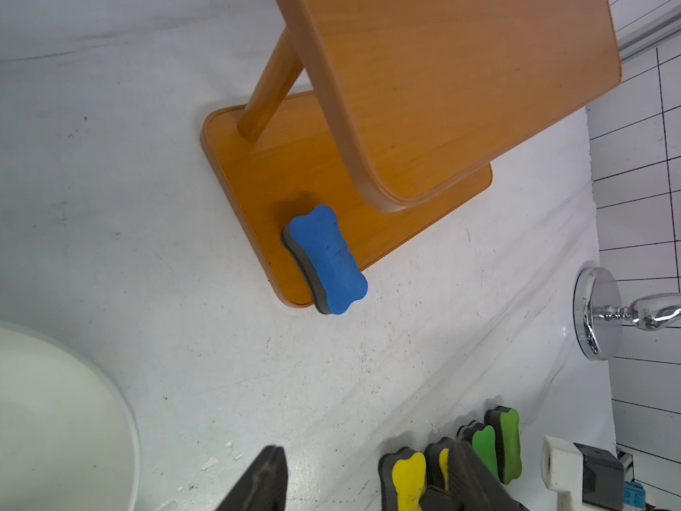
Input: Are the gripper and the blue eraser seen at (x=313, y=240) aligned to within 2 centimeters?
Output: Nope
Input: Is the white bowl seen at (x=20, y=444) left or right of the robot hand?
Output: Left
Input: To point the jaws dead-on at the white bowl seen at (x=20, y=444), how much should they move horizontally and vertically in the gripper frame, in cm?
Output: Left by 16.4 centimeters, down by 4.7 centimeters
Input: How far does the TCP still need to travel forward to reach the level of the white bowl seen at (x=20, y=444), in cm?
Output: 3.8 centimeters
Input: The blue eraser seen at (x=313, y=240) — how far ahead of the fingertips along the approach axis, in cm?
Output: 14.0 centimeters
